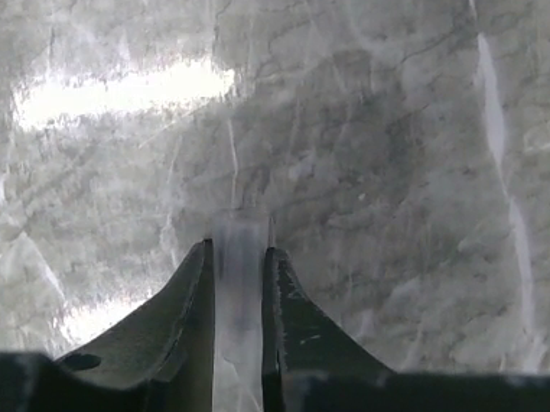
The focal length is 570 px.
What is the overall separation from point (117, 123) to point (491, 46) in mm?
96

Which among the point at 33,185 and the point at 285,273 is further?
the point at 33,185

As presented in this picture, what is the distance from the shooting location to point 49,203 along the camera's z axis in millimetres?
149

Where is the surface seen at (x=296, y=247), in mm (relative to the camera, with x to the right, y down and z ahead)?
(6, 11, 153)

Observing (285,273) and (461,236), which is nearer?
(285,273)

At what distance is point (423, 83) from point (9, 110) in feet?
0.347

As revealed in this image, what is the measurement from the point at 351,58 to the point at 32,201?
0.091 metres

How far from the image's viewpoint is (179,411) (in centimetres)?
7.6

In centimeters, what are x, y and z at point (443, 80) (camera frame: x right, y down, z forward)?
(4.3, -3.2, 14.2)

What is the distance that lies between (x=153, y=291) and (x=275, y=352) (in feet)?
0.262

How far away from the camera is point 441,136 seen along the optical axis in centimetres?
14.6

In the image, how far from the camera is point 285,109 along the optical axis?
0.471 ft

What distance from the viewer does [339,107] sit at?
0.144 meters

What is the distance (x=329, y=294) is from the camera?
156 millimetres

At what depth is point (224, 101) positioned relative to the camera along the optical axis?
0.143 meters

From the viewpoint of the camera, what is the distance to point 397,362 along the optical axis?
0.162 m

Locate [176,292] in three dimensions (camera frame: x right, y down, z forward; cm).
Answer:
(-1.9, 1.6, 10.8)

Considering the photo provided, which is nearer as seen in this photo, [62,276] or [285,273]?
[285,273]

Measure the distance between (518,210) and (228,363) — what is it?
0.090 m

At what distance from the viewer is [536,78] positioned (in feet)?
0.466
